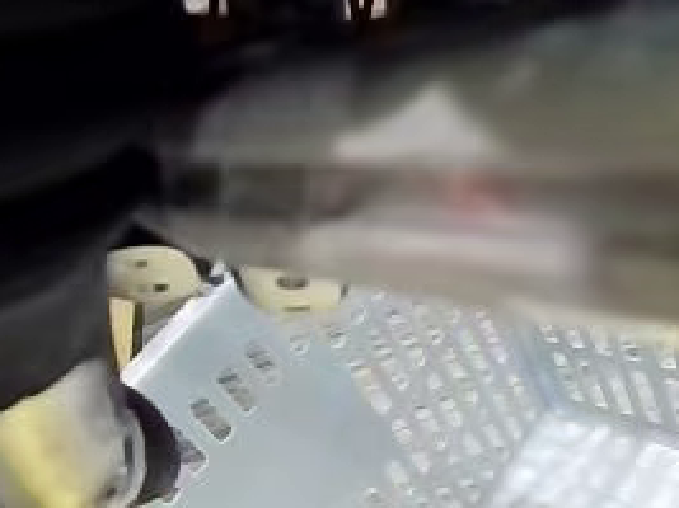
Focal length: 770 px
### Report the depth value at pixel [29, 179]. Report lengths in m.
Pixel [29, 179] sits about 0.060 metres away.

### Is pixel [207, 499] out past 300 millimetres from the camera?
No

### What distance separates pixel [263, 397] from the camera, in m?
It's 0.256 metres away.

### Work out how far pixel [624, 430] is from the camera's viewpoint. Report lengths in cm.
Around 36.0 centimetres.

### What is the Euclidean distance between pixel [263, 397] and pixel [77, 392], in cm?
Approximately 17.6 centimetres.

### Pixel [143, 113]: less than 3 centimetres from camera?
No

